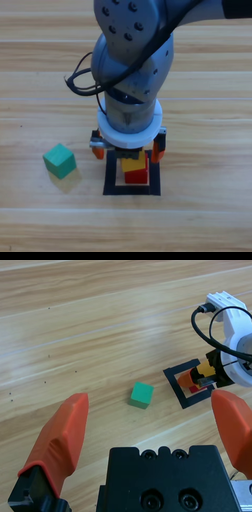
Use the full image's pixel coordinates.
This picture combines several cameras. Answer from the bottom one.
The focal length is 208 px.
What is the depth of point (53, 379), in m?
0.44
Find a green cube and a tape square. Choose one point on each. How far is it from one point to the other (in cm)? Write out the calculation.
Green cube: at (141, 394), depth ~ 41.8 cm
Tape square: at (173, 379), depth ~ 49.0 cm
Offset in the image plane ~ 8.3 cm
Depth offset = 49.0 - 41.8 = 7.2 cm
Straight-line distance = sqrt(offset in the image plane**2 + depth offset**2) = sqrt(8.3**2 + 7.2**2) = 11.0 cm
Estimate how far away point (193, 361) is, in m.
0.52
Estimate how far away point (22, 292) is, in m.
0.51
